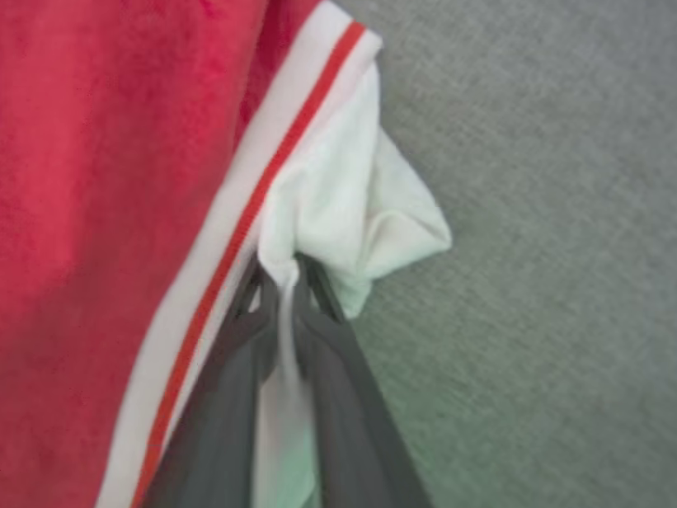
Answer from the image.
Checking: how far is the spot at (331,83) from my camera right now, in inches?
3.5 inches
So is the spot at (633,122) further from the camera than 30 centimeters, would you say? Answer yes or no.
no
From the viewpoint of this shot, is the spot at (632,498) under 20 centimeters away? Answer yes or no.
yes
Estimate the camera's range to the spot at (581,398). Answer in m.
0.107 meters
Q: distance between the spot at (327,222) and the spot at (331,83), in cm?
3.2 centimeters
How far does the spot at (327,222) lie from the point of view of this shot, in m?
0.088 meters
